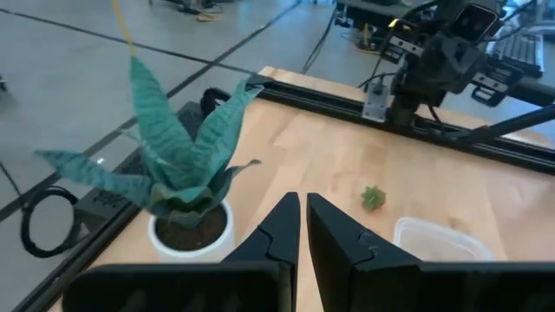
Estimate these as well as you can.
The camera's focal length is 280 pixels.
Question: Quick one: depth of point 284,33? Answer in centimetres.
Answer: about 381 centimetres

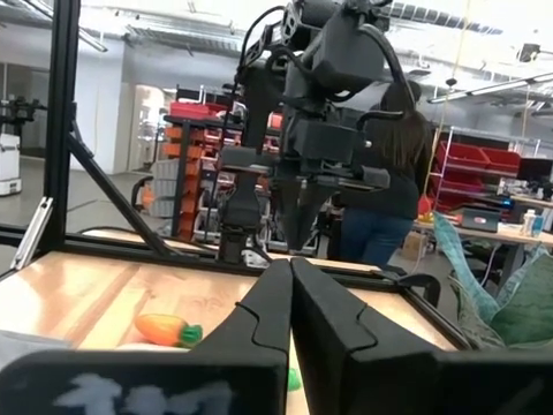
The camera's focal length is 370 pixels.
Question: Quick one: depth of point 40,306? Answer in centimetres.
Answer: about 48 centimetres

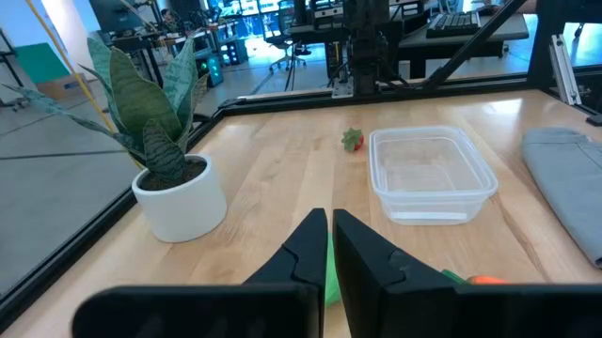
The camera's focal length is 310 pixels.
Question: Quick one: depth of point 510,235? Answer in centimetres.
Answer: about 31 centimetres

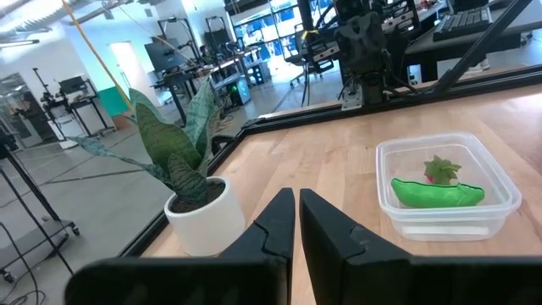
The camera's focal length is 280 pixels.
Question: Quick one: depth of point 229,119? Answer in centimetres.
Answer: about 453 centimetres

